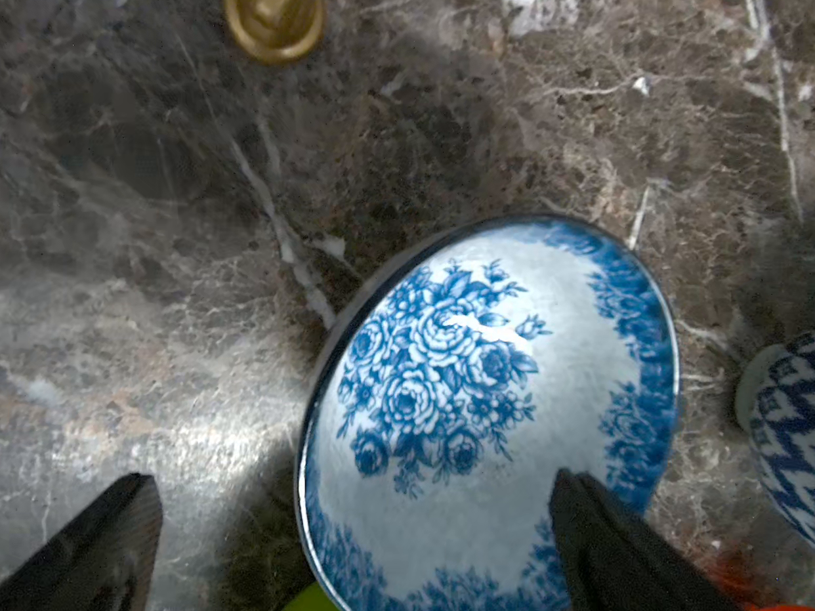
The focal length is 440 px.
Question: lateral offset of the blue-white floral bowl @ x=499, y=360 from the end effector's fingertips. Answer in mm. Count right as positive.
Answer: +49

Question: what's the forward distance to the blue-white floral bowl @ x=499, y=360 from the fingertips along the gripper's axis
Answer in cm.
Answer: 5.4

